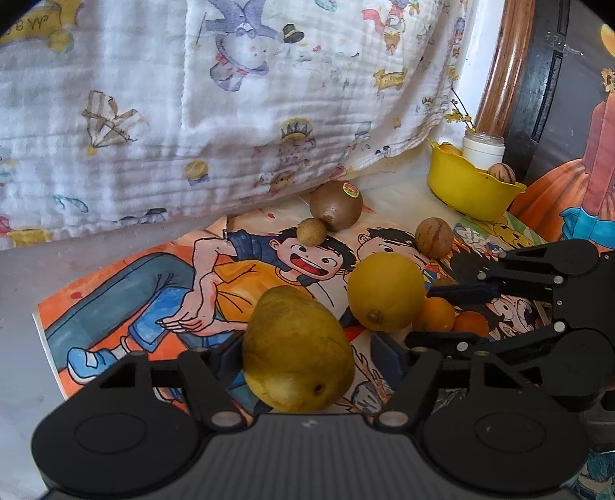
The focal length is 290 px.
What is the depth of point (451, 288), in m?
0.197
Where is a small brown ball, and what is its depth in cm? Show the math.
Pixel: (311, 231)
Edge pixels: (296, 232), (327, 232)
Size in pixels = 327 - 296 = 31 px
True size ≈ 2.9 cm
Depth = focal length × true size / size in pixels = 290 × 2.9 / 31 = 27.1 cm
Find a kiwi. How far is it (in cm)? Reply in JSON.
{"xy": [336, 204], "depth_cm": 27.6}
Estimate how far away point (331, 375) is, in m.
0.110
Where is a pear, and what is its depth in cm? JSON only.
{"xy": [298, 352], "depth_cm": 11.0}
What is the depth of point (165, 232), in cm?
20.4
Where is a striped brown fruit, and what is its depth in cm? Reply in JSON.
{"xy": [433, 238], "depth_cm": 29.1}
